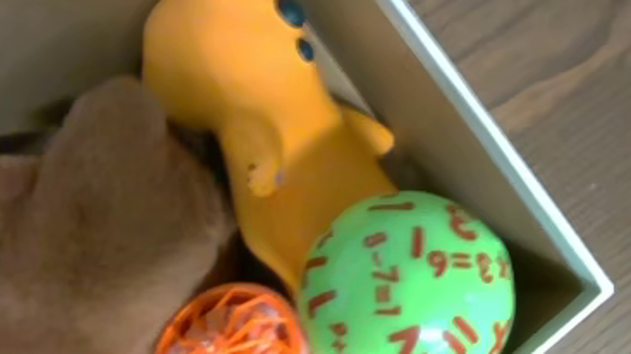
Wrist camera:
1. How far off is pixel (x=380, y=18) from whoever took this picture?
Depth: 183 mm.
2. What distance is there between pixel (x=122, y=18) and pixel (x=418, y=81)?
~119 mm
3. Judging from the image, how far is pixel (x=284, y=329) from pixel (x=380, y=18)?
About 105 mm.
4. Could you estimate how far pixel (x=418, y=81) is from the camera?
It's about 186 mm away.
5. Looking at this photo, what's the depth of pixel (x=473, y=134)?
168 mm, roughly.
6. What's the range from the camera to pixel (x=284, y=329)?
It's 180 mm away.
